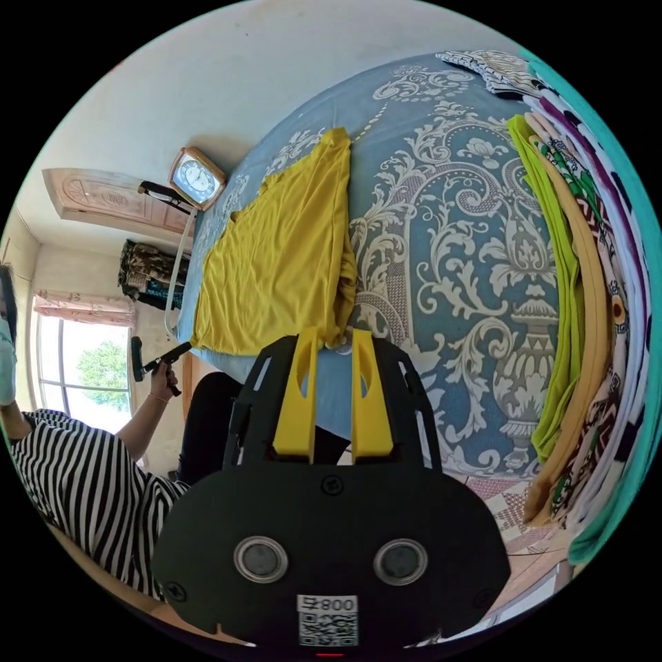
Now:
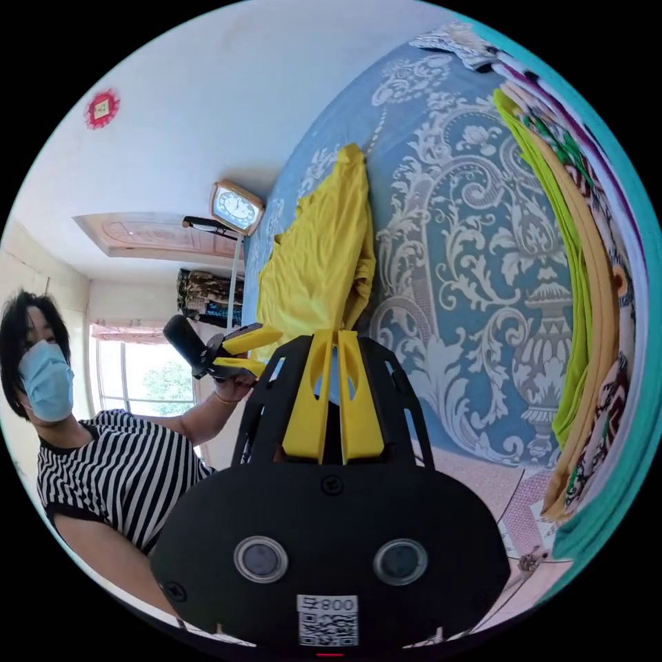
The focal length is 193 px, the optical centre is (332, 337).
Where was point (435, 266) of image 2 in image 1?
[416, 265]
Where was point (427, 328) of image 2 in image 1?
[400, 330]
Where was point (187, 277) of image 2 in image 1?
[132, 250]
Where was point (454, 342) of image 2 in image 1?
[431, 348]
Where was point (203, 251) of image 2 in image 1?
[152, 222]
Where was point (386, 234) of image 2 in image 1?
[362, 223]
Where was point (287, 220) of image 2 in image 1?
[248, 197]
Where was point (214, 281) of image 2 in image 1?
[158, 257]
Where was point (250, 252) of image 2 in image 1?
[201, 228]
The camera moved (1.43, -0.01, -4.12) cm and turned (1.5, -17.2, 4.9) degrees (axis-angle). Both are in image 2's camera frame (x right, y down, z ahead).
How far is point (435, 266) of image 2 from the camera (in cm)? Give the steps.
In image 1: (416, 265)
Lens distortion: too large to triangulate
Depth ≈ 19.2 cm
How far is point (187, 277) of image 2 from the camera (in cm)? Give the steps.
In image 1: (132, 250)
Lens distortion: too large to triangulate
Depth ≈ 214.8 cm
